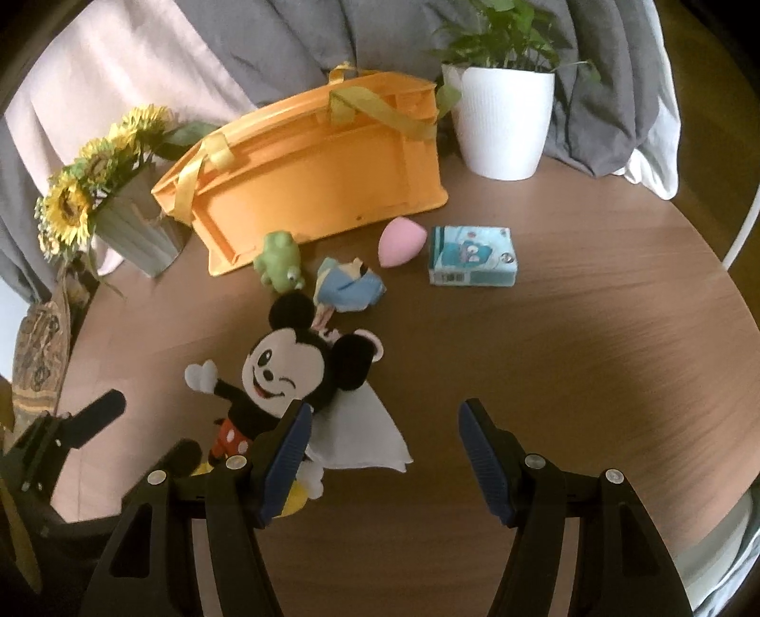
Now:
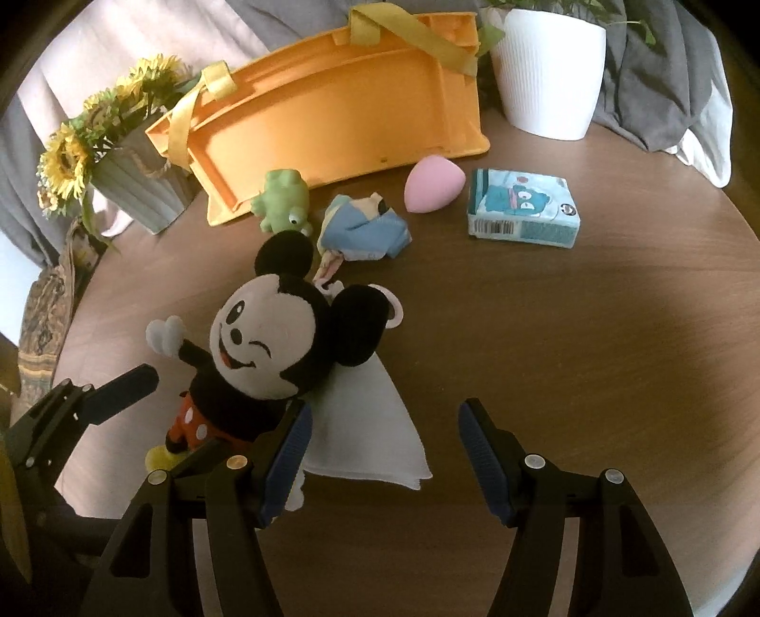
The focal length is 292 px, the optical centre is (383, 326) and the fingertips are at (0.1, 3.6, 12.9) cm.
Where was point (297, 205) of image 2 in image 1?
[293, 264]
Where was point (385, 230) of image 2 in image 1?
[367, 287]
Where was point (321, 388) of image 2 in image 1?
[328, 408]
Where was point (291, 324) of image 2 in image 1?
[307, 365]
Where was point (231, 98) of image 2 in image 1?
[230, 167]
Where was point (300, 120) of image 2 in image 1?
[289, 186]
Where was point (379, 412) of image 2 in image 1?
[371, 423]
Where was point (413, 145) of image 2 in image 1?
[383, 204]
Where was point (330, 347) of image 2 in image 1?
[334, 378]
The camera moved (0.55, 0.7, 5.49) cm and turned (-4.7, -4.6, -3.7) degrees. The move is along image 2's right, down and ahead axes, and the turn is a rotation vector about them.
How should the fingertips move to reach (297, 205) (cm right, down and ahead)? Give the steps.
In image 1: (293, 264)
Lens distortion: too large to triangulate
Estimated depth ≈ 19.0 cm
Right of the camera ≈ -6.2 cm
Down from the camera ≈ -8.7 cm
Offset = (right, down, depth) - fingertips = (-6.2, -8.7, 19.0) - (0.1, 3.6, 12.9) = (-6.3, -12.3, 6.1) cm
If I closed now, would that point be between the fingertips? no
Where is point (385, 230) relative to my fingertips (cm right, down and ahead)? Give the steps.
In image 1: (367, 287)
Lens distortion: too large to triangulate
Estimated depth ≈ 15.4 cm
Right of the camera ≈ 0.1 cm
Down from the camera ≈ -5.3 cm
Offset = (right, down, depth) - fingertips = (0.1, -5.3, 15.4) - (0.1, 3.6, 12.9) = (0.0, -8.9, 2.5) cm
If I closed now, would that point be between the fingertips? no
